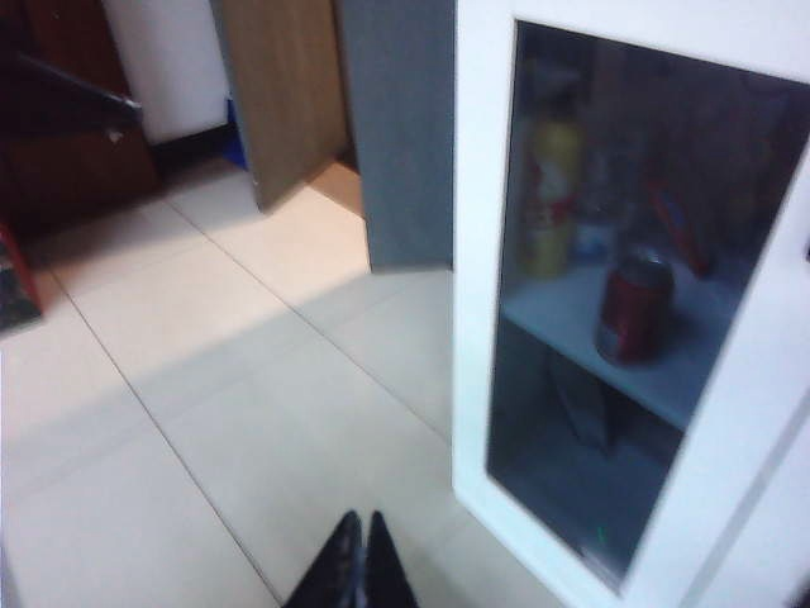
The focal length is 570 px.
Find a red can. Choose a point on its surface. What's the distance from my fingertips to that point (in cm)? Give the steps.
Where the fingertips would meet: pixel (358, 526), depth: about 9.6 cm
Red can: pixel (639, 288), depth: about 56.4 cm
Ahead = object depth - fingertip depth = 56.4 - 9.6 = 46.8 cm
Right of the fingertips: about 23.1 cm
Down from the fingertips: about -5.1 cm
Straight-line distance = sqrt(ahead^2 + right^2 + down^2) = sqrt(46.8^2 + 23.1^2 + (-5.1)^2) = 52.4 cm
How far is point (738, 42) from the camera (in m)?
0.374
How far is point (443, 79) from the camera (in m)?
1.254
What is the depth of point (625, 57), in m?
0.449
